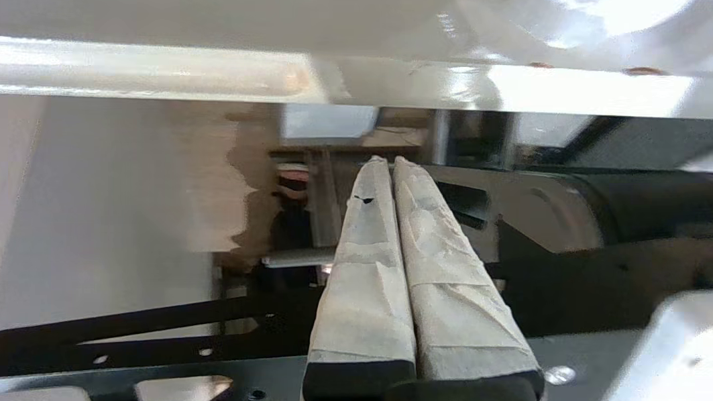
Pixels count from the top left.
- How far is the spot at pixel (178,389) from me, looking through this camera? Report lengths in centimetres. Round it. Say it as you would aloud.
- fifteen centimetres
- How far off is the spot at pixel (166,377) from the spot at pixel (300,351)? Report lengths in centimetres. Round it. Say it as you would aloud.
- five centimetres
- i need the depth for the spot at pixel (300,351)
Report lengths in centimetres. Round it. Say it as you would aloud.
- fifteen centimetres
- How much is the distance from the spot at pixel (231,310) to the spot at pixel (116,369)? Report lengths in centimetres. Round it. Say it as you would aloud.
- four centimetres
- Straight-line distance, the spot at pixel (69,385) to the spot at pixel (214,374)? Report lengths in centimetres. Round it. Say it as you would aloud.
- five centimetres
